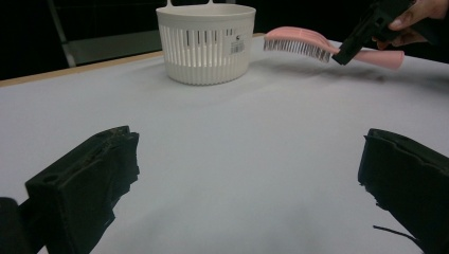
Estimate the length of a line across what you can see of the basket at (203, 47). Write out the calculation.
Actual size ≈ 14.0 cm
Edge pixels: (161, 42), (251, 42)
Apparent size = 251 - 161 = 90 px
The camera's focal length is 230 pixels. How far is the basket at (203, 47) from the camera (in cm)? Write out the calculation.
Depth = focal length × actual size / apparent size = 230 × 14.0 / 90 = 35.8 cm
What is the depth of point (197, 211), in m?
0.173
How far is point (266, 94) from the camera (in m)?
0.343
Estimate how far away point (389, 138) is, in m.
0.078
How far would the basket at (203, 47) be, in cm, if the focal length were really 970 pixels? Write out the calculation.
Depth = focal length × actual size / apparent size = 970 × 14.0 / 90 = 150.9 cm
